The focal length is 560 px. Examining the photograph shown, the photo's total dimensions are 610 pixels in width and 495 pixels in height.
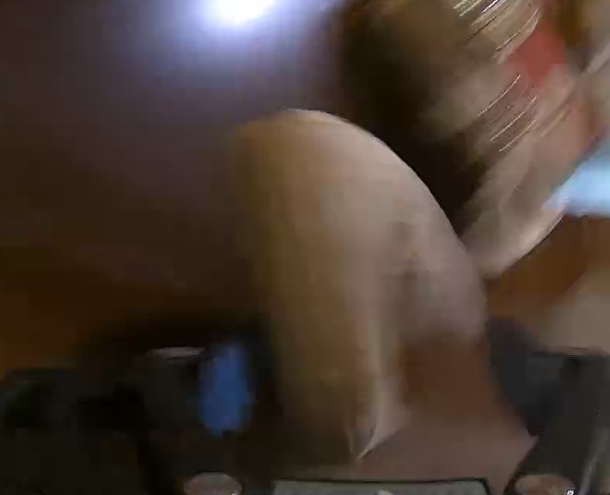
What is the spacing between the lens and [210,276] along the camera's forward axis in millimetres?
265

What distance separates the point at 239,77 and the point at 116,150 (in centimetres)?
7.5

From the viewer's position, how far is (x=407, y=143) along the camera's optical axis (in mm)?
378

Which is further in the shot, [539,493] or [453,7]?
[453,7]

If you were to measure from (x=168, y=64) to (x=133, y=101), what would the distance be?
24mm

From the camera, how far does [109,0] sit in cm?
20.5

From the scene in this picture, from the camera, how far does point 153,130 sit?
23.3cm

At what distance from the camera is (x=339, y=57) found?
31.5 cm

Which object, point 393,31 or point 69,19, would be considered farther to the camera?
point 393,31

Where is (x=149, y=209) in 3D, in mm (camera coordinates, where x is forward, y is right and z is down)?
(236, -66, -15)

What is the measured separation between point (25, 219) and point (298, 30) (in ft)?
0.563

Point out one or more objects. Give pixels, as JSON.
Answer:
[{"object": "tan shoe", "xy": [355, 261]}]

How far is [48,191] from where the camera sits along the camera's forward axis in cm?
20.1

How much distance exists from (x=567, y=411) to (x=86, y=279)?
0.624 ft

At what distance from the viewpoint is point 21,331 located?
0.648 ft

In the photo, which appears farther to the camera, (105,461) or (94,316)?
(94,316)

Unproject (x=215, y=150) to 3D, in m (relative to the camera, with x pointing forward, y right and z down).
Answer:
(0.259, -0.042, -0.044)

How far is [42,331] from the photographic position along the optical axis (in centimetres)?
20.4
